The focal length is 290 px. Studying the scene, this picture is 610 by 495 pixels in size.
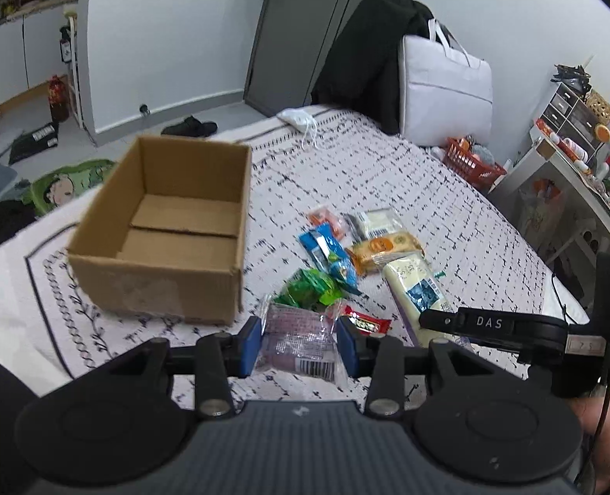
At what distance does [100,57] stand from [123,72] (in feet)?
0.480

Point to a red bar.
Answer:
[366,323]

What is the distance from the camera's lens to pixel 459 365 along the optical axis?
0.259ft

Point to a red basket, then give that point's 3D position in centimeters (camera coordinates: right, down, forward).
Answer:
(473, 166), at (40.0, -19.5, 58.6)

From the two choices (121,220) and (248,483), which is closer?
(248,483)

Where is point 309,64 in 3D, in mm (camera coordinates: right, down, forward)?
(26, -887, 1199)

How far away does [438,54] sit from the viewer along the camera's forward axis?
0.548m

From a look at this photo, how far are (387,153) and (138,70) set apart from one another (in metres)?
1.151

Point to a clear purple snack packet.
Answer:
[299, 341]

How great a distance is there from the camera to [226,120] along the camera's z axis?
1398mm

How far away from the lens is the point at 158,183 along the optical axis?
358 millimetres

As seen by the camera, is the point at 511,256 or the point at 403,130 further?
the point at 403,130

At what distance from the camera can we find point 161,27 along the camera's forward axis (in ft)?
2.856

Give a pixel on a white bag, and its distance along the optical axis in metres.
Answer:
(443, 92), 0.591 metres

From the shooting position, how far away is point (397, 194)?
495mm

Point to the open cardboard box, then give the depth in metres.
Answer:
[163, 236], 0.329 metres

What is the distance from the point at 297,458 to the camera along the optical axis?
0.143 feet

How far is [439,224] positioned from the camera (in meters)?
0.476

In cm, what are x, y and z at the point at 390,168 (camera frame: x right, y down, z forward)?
(16.9, -15.8, 54.4)

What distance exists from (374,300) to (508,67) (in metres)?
0.974

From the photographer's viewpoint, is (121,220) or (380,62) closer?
(121,220)

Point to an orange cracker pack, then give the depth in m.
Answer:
(385, 247), 0.361 m

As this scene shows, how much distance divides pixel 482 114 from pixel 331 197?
617mm
